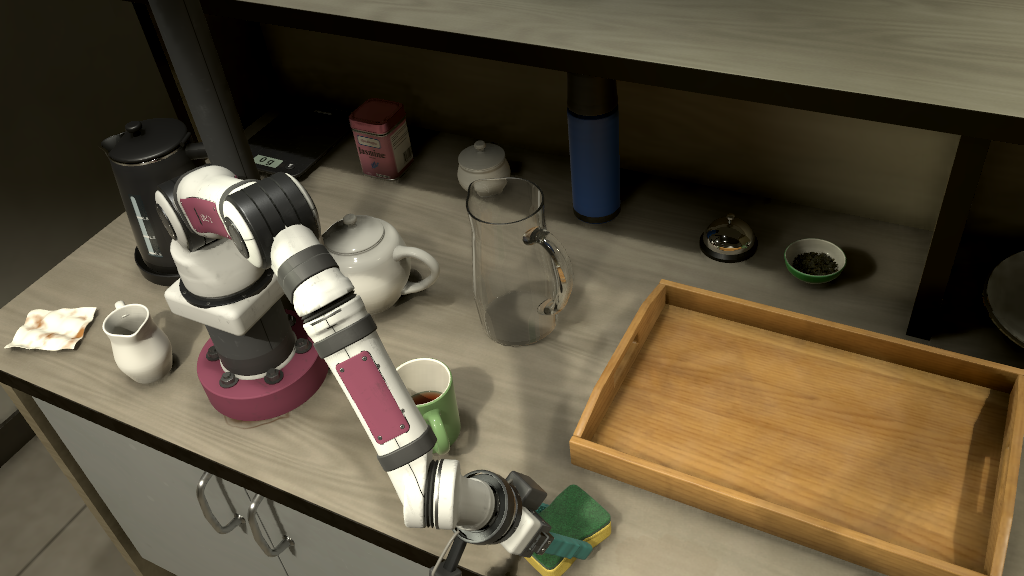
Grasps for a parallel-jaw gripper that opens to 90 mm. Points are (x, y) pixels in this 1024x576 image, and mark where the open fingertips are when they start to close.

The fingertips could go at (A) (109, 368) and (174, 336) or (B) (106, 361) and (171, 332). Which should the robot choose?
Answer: B

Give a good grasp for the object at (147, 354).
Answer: [[108, 358], [168, 332]]

